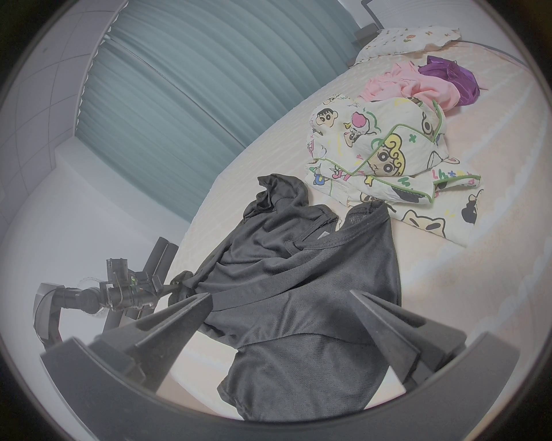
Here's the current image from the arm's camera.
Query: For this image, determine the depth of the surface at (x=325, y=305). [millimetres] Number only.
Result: 132
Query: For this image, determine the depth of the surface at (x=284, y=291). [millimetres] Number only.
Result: 175
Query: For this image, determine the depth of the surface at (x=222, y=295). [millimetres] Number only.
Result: 246
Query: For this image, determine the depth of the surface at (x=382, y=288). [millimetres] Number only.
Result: 109
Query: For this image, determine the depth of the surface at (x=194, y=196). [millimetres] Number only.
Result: 2001
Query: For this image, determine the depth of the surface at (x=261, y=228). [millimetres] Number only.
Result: 290
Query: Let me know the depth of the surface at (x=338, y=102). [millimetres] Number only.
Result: 216
